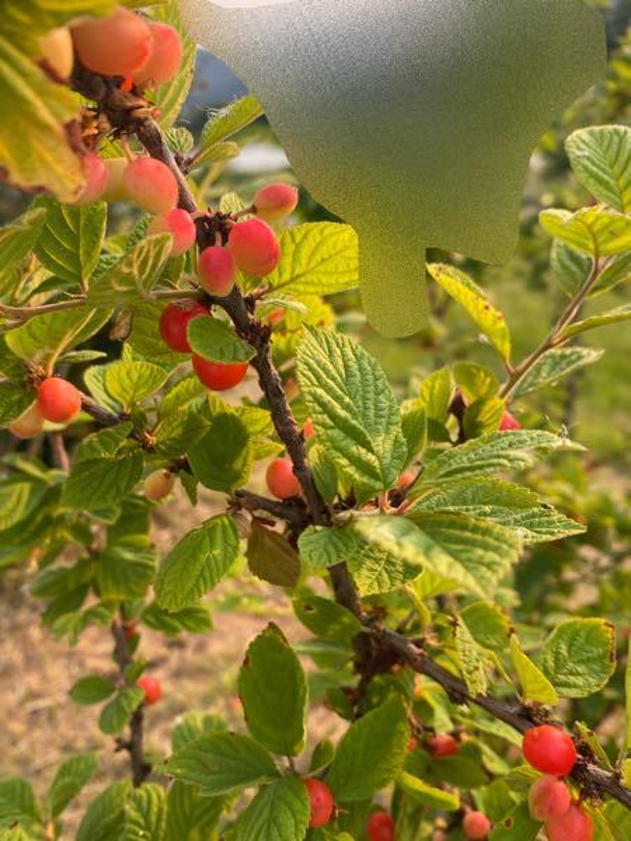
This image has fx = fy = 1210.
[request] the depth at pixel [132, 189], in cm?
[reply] ~24.5 centimetres.
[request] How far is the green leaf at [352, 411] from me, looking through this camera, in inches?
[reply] ~10.7 inches.
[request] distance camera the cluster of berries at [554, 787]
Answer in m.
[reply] ~0.291 metres.
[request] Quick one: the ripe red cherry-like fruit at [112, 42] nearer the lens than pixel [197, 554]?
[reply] Yes.
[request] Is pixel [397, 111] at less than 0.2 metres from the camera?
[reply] No.
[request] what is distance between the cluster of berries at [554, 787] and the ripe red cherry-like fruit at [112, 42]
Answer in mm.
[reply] ~196 millimetres.
